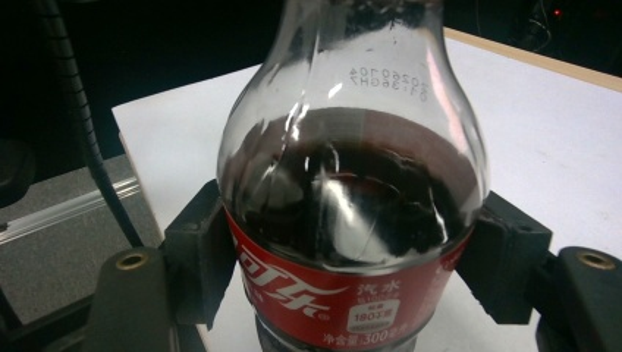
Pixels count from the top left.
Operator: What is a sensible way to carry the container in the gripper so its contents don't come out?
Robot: Keep it upright and steady
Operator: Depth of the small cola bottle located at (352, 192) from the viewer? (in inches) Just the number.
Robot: 2.5
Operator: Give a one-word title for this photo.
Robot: Grasp
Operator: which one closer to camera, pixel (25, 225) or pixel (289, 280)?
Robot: pixel (289, 280)
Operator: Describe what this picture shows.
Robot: A gripper with black jaws holds a clear, partly filled bottle of dark soda with a red label above a white tabletop.
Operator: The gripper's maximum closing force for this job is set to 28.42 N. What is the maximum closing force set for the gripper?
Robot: The maximum closing force is set to 28.42 N.
